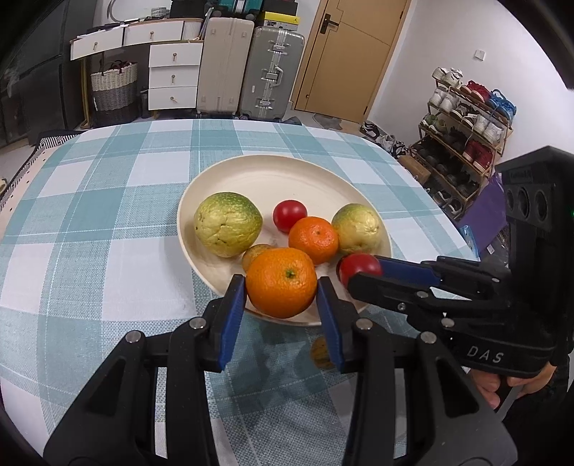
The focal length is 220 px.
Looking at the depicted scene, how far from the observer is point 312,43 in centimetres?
152.7

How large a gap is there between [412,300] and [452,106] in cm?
188.2

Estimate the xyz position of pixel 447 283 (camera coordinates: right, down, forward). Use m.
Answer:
(0.128, 0.045, 0.129)

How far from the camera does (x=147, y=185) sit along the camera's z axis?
23.6cm

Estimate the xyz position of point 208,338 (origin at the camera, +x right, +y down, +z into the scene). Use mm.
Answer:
(-28, 43, 73)

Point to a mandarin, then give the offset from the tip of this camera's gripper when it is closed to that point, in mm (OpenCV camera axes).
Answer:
(313, 238), offset (28, -23, 58)

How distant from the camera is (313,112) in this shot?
7.059 feet

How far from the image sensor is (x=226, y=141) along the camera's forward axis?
0.346m

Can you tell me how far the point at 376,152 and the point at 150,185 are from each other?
49.0 cm

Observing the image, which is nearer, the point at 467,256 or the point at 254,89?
the point at 467,256

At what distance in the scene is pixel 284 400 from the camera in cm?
12.4

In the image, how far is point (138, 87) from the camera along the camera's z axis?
3.968 ft

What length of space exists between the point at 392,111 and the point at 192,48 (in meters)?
2.061

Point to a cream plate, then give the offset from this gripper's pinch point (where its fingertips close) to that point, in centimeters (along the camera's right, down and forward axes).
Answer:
(287, 176), offset (0.9, -10.0, 16.1)

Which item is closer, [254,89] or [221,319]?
[221,319]

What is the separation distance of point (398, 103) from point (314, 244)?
97.84 inches

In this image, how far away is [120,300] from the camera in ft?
0.462

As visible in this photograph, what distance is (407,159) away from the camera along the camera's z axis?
1.502 metres

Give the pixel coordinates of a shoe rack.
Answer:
(466,118)

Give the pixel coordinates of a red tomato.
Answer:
(290, 215)

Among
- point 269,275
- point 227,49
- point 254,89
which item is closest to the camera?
point 269,275
